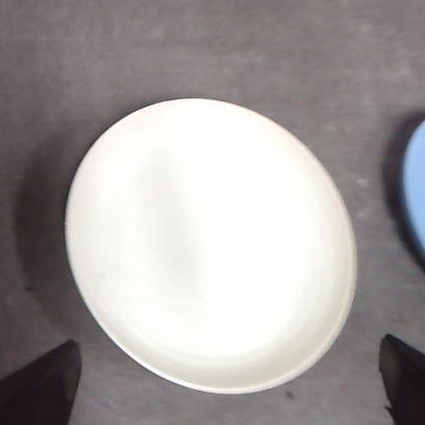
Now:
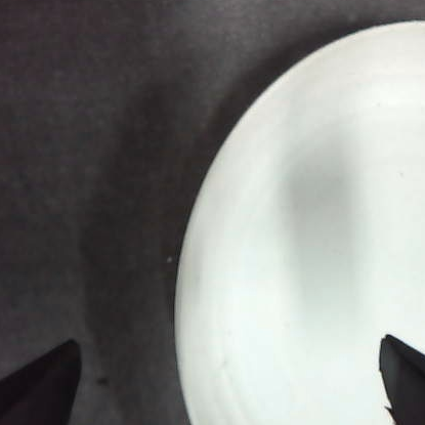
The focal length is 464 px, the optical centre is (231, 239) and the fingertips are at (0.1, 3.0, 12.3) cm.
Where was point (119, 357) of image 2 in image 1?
[38, 275]
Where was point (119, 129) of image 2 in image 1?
[33, 157]
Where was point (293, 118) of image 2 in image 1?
[130, 140]
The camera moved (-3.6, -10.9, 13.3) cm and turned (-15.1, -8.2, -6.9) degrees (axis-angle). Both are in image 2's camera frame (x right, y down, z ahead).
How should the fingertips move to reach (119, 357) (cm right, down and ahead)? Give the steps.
Match in image 1: (38, 275)
Lens distortion: small
Without the rotation = (38, 275) rotated by (15.1, 8.2, 6.9) degrees = (114, 134)
Disparity in y = 134 - 357 = -223 px
Pixels from centre = 134 - 239 = -105 px
Depth = (focal length × move down - pixels from centre × move ahead) / disparity = (464 × (-10.9) - (-105) × 13.3) / (-223) = (-5057.6 - (-1396.5)) / (-223) = -3661.1 / (-223) = 16.4 cm
Right of the camera = (x - centre x) × depth / focal length = (119 - 231) × 16.4 / 464 = -4.0 cm
Down from the camera = (y - centre y) × depth / focal length = (357 - 239) × 16.4 / 464 = 4.2 cm
From the fingertips = (right, down, depth) - fingertips = (-4.0, 4.2, 16.4) - (0.1, 3.0, 12.3) = (-4.1, 1.2, 4.1) cm
Would closing now pinch that exact spot? no
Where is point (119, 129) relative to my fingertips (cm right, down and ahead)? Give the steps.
Match in image 1: (33, 157)
Lens distortion: small
Without the rotation = (33, 157) rotated by (15.1, 8.2, 6.9) degrees = (113, 8)
Disparity in y = 8 - 129 = -121 px
Pixels from centre = 8 - 239 = -231 px
Depth = (focal length × move down - pixels from centre × move ahead) / disparity = (464 × (-10.9) - (-231) × 13.3) / (-121) = (-5057.6 - (-3072.3)) / (-121) = -1985.3 / (-121) = 16.4 cm
Right of the camera = (x - centre x) × depth / focal length = (119 - 231) × 16.4 / 464 = -4.0 cm
Down from the camera = (y - centre y) × depth / focal length = (129 - 239) × 16.4 / 464 = -3.9 cm
From the fingertips = (right, down, depth) - fingertips = (-4.0, -3.9, 16.4) - (0.1, 3.0, 12.3) = (-4.1, -6.9, 4.1) cm
Would closing now pinch that exact spot? no
